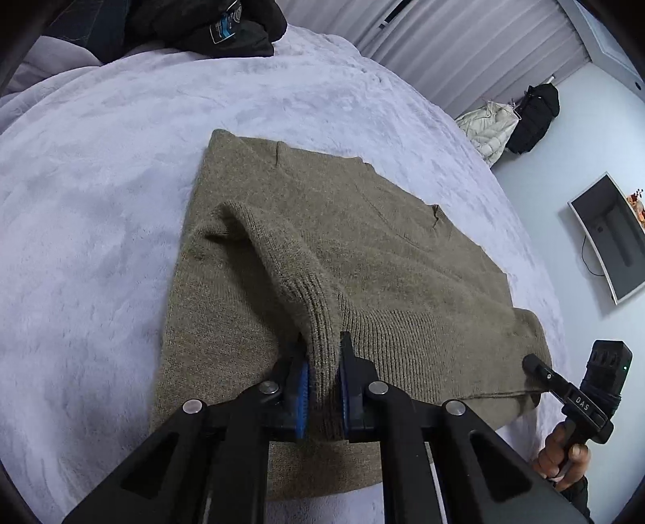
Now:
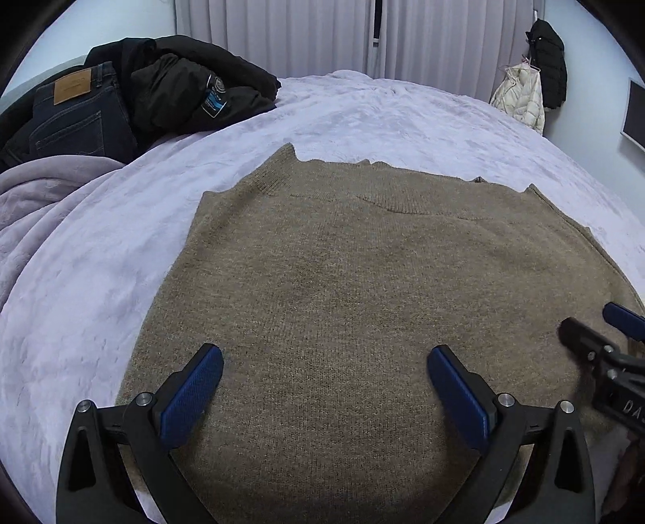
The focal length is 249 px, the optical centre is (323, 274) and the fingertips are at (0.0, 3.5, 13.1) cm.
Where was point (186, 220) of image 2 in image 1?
[184, 163]
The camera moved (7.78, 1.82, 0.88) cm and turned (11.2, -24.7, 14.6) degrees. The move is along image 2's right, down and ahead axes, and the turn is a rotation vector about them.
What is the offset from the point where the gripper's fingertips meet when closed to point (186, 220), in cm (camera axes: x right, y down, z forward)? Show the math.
Match in image 1: (184, 163)
Lens distortion: noticeable, but triangulation still works here
Corrected for the turn = (184, 163) rotated by (-11.2, 24.7, -14.6) degrees = (293, 247)
Disparity in x = 293 - 186 = 107 px
Pixels from centre = 293 - 323 = -30 px
Depth = (focal length * move right - pixels from centre * move ahead) / disparity = (249 * 7.78 - (-30) * 0.88) / 107 = (1937.22 - (-26.4)) / 107 = 1963.62 / 107 = 18.4 cm
Right of the camera ≈ -11.6 cm
Down from the camera ≈ -4.6 cm
From the fingertips = (right, down, depth) - fingertips = (-11.6, -4.6, 18.4) - (0.0, 3.5, 13.1) = (-11.6, -8.1, 5.3) cm
Would closing now pinch that exact spot? no
